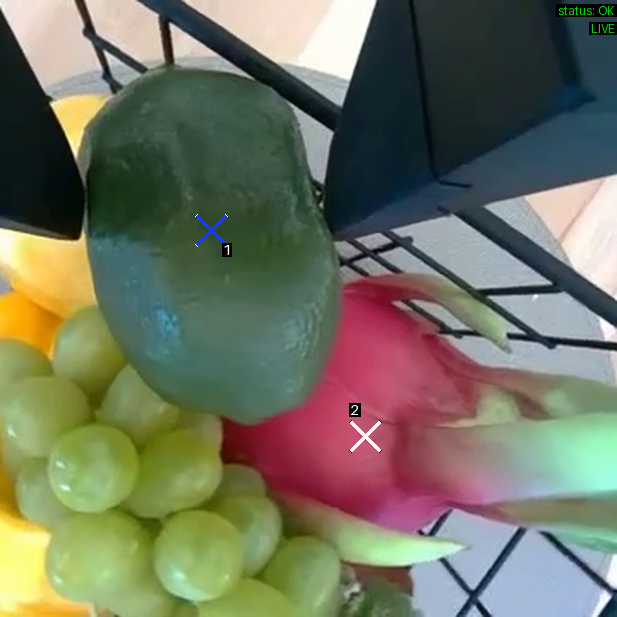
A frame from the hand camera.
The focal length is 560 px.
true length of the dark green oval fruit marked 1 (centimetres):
6
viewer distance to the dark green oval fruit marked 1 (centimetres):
9
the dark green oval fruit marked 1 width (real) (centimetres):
4
